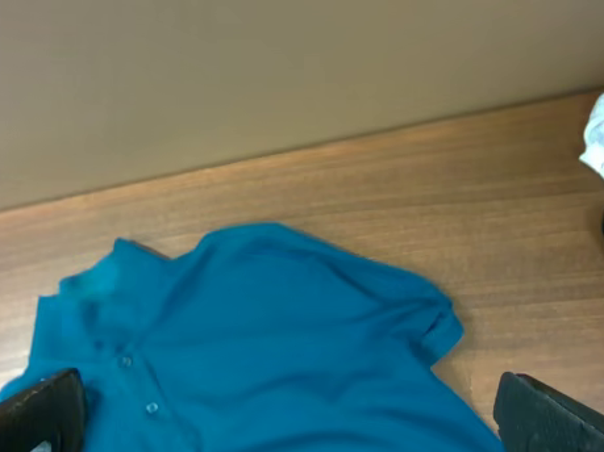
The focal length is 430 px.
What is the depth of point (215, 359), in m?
0.452
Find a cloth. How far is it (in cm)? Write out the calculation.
Location: (253, 347)
Edges: (32, 348), (450, 348)
Size in the image = 450 - 32 = 418 px
Real size ≈ 46.5 cm
Distance from the camera = focal length × real size / size in the image = 430 × 46.5 / 418 = 47.8 cm
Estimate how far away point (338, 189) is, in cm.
52.4
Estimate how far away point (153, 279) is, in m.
0.503
